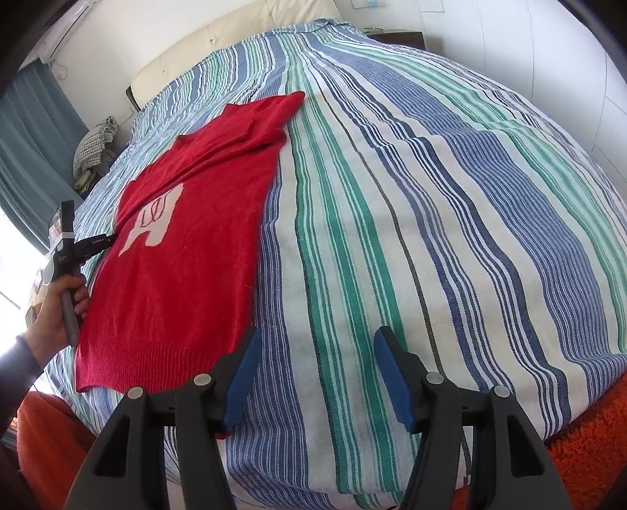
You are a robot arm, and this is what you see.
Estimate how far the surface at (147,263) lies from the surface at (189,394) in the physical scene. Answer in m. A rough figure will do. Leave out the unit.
0.18
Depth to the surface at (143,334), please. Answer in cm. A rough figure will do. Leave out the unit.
15
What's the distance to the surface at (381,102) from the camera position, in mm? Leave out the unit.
229
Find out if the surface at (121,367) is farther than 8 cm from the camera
yes
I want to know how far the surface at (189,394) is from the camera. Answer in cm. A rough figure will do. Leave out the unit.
6
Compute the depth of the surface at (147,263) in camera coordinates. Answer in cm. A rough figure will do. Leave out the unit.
19
